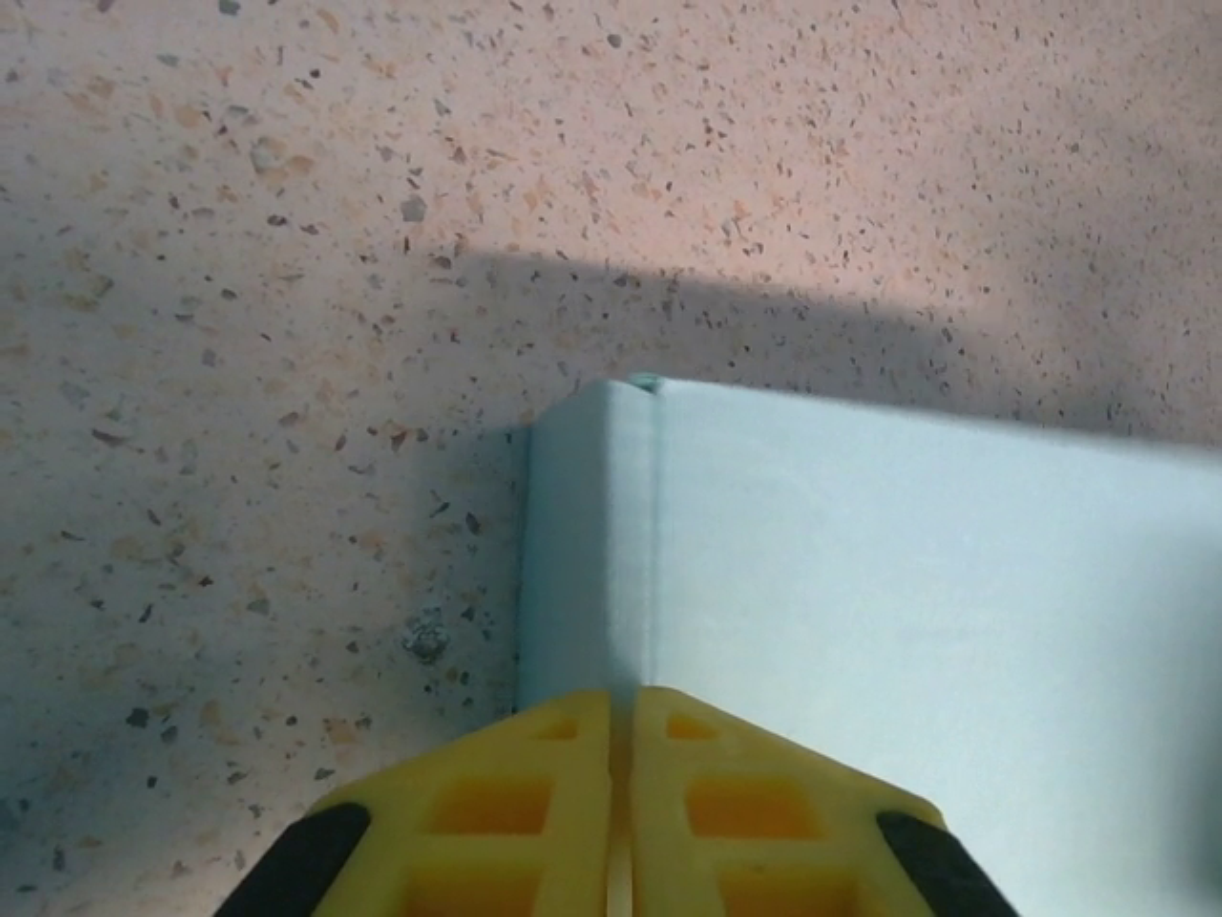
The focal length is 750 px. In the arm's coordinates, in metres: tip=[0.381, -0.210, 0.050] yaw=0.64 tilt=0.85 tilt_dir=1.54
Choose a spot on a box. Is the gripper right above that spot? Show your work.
Box: at (898, 595)
Where the gripper would land: (489, 690)
Gap right in the image ~ 0.047 m
Gap up in the image ~ 0.016 m
Image right, in the arm's axes = (cos(yaw), sin(yaw)) = (cos(0.64), sin(0.64)) = (0.802, 0.597)
Image up, in the arm's axes = (-sin(yaw), cos(yaw)) = (-0.597, 0.802)
Move = gap right * image right + gap up * image up = 0.047 * (0.802, 0.597) + 0.016 * (-0.597, 0.802) = (0.028, 0.041) m
Target = tip + move = (0.381, -0.210) + (0.028, 0.041) = (0.409, -0.169) m
Length of the move = sqrt(0.028**2 + 0.041**2) = 0.050 m
Lined up (within 0.02 m)? 0.050 >= 0.02, so no
